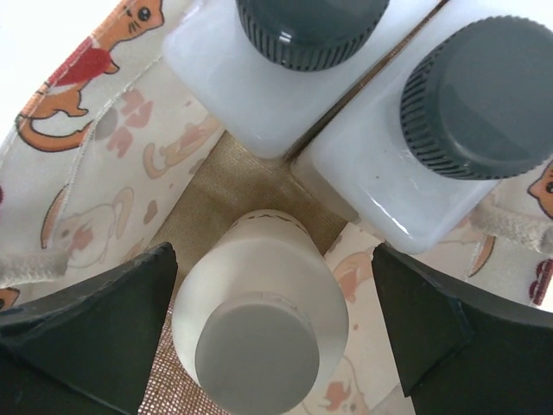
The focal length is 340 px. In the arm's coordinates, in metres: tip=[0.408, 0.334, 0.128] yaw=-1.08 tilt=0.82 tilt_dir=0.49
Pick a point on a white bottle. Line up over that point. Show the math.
White bottle: at (469, 114)
Where the gripper would land: (274, 249)
Gap right in the image ~ 0.041 m
Gap up in the image ~ 0.044 m
Image right, in the arm's axes = (cos(yaw), sin(yaw)) = (cos(-1.08), sin(-1.08)) = (0.471, -0.882)
Image up, in the arm's axes = (-sin(yaw), cos(yaw)) = (0.882, 0.471)
Move = gap right * image right + gap up * image up = 0.041 * (0.471, -0.882) + 0.044 * (0.882, 0.471) = (0.058, -0.015) m
New position = tip + move = (0.408, 0.334) + (0.058, -0.015) = (0.466, 0.319) m
Distance to move = sqrt(0.058**2 + (-0.015)**2) = 0.060 m
Lined up before moving (within 0.02 m)? 0.060 >= 0.02, so no
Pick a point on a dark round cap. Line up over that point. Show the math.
Dark round cap: at (477, 99)
Where the gripper would land: (274, 249)
Gap right in the image ~ 0.043 m
Gap up in the image ~ 0.046 m
Image right, in the arm's axes = (cos(yaw), sin(yaw)) = (cos(-1.08), sin(-1.08)) = (0.471, -0.882)
Image up, in the arm's axes = (-sin(yaw), cos(yaw)) = (0.882, 0.471)
Move = gap right * image right + gap up * image up = 0.043 * (0.471, -0.882) + 0.046 * (0.882, 0.471) = (0.061, -0.016) m
New position = tip + move = (0.408, 0.334) + (0.061, -0.016) = (0.469, 0.318) m
Distance to move = sqrt(0.061**2 + (-0.016)**2) = 0.063 m
Lined up before moving (within 0.02 m)? 0.063 >= 0.02, so no
